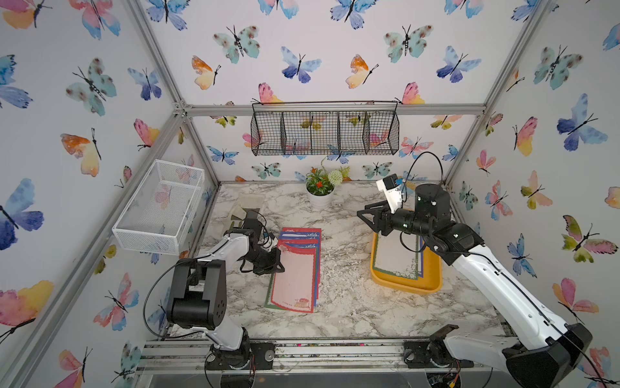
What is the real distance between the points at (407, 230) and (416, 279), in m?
0.398
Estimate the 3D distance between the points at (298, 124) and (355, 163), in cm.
36.2
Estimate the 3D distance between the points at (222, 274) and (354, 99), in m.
0.757
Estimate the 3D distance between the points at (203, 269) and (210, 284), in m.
0.051
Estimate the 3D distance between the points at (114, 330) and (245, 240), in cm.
43.8
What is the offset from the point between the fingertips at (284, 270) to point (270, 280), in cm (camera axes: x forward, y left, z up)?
0.7, 5.1, -4.1
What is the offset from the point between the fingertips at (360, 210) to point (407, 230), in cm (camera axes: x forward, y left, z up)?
-9.5, -9.8, -4.5
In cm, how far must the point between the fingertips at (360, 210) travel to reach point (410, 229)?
14.9
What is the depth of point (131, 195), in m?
0.650
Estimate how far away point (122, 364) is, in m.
0.683
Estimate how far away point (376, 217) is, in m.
0.616
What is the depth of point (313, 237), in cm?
103.2
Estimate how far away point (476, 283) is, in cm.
47.7
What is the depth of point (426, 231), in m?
0.561
